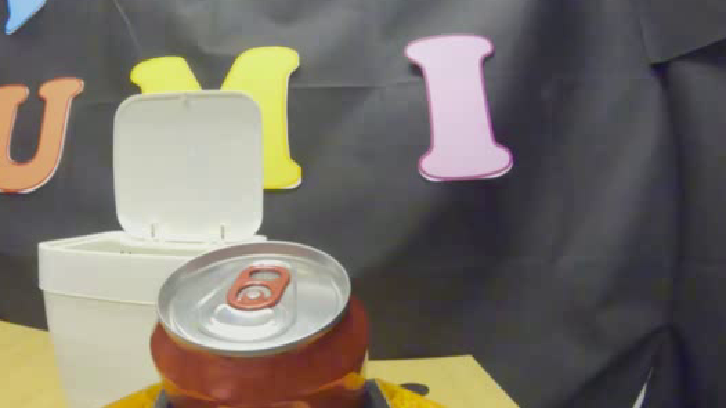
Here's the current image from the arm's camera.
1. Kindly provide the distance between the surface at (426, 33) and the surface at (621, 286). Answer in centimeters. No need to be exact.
Around 66 cm.
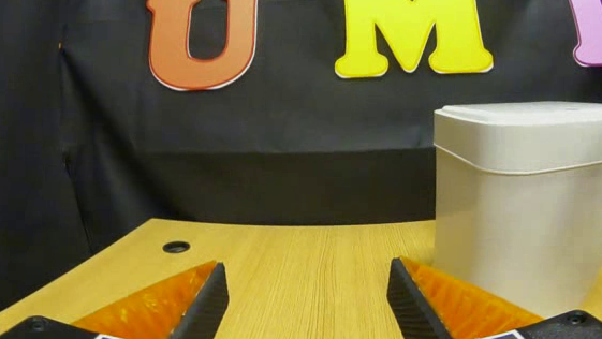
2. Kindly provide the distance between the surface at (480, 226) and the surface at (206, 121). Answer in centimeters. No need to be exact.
Around 55 cm.
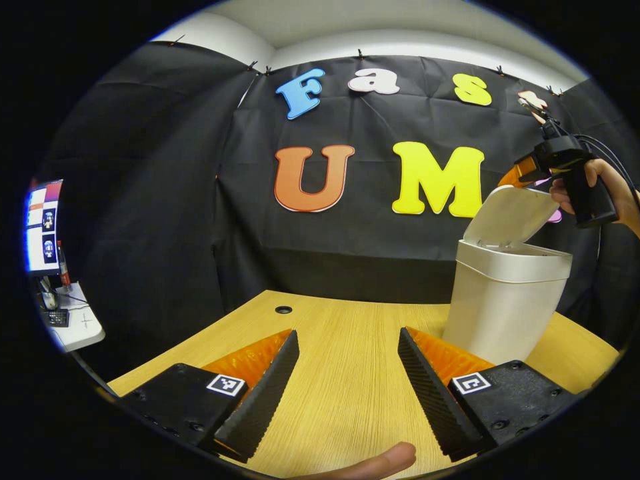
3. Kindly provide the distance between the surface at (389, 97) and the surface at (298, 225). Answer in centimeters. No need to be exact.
Around 66 cm.
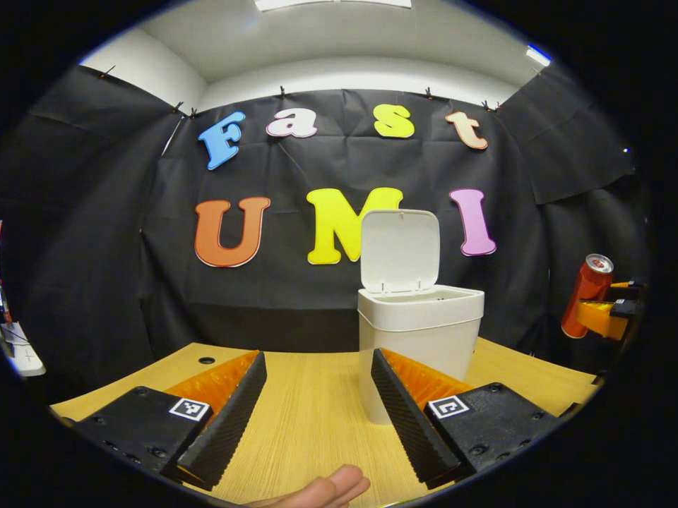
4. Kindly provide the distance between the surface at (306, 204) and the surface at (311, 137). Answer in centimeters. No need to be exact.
Around 35 cm.
